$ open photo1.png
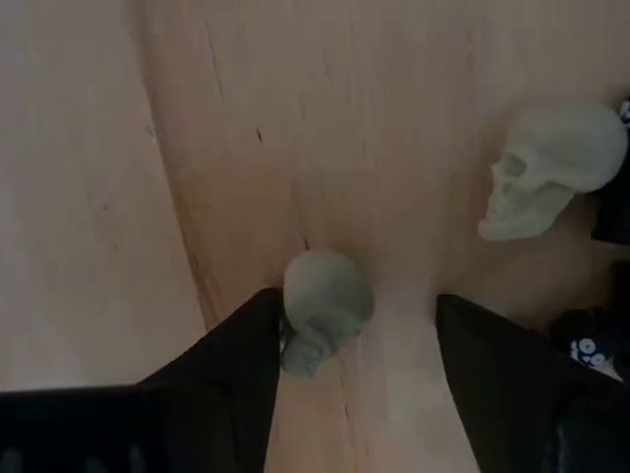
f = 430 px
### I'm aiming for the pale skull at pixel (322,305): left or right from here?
left

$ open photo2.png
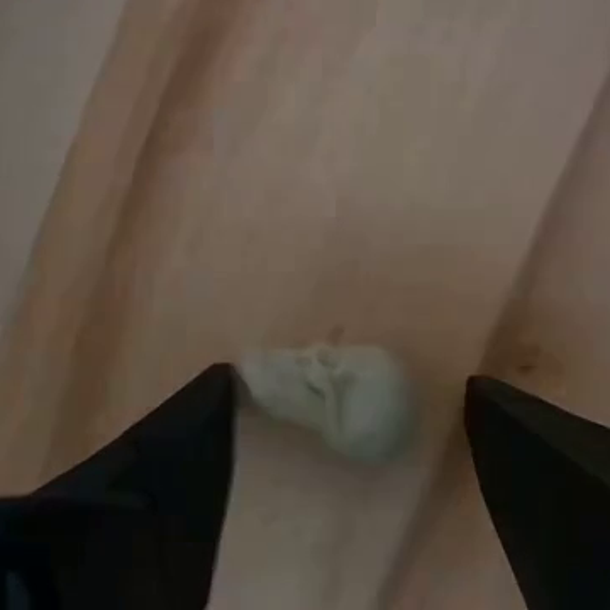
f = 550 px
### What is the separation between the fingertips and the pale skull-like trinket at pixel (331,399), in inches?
0.5

